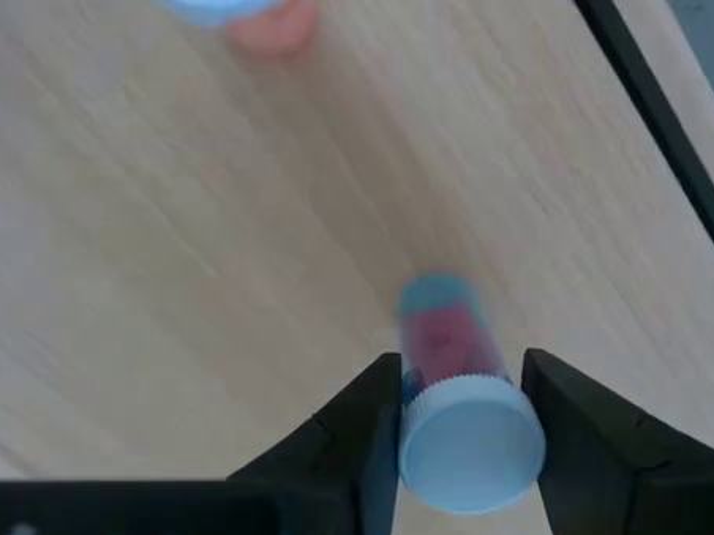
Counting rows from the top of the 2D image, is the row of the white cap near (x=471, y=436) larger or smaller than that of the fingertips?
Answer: The row number is larger for the white cap near (x=471, y=436).
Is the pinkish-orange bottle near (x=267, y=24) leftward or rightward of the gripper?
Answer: left
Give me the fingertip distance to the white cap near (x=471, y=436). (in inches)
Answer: Looks like 1.0 inches.
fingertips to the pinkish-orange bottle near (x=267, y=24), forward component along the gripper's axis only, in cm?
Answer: Looks like 3.9 centimeters.
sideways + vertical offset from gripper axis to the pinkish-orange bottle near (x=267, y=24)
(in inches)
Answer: It's 1.7 inches left and 2.8 inches up in the gripper's frame.
